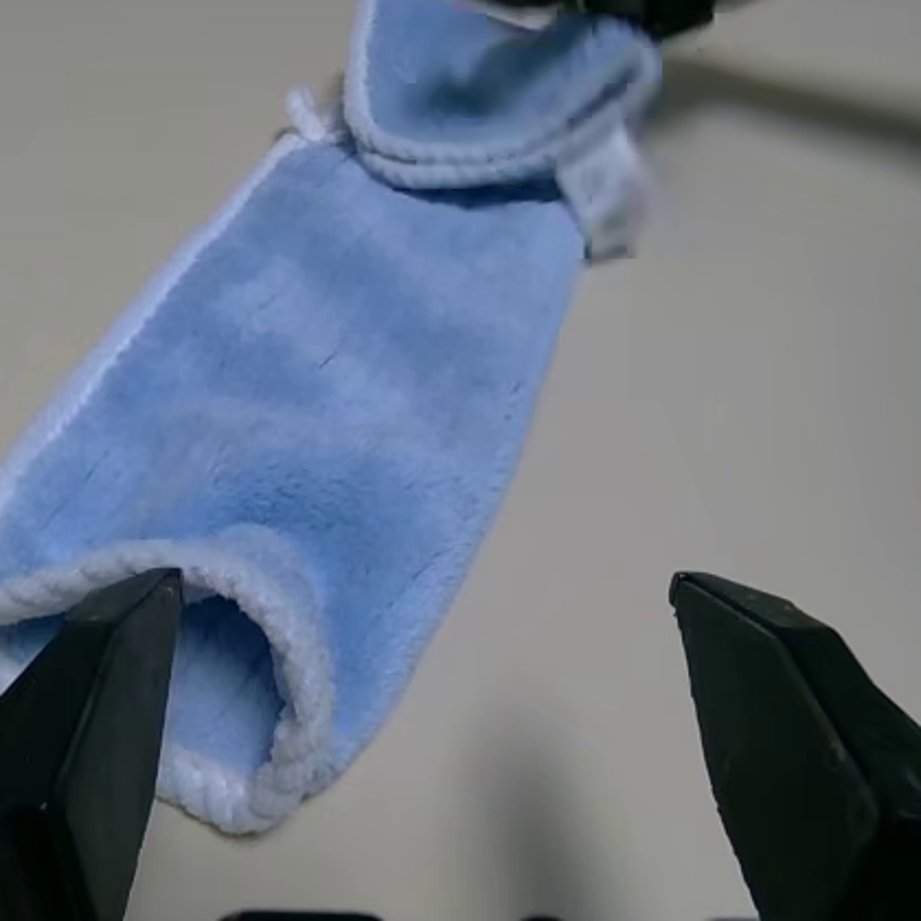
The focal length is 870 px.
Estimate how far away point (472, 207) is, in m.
0.220
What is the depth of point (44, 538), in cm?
15.9
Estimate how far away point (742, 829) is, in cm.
9.6
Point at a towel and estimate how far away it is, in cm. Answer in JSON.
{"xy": [402, 330], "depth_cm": 19.2}
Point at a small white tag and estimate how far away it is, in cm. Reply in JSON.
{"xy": [606, 185], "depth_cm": 21.7}
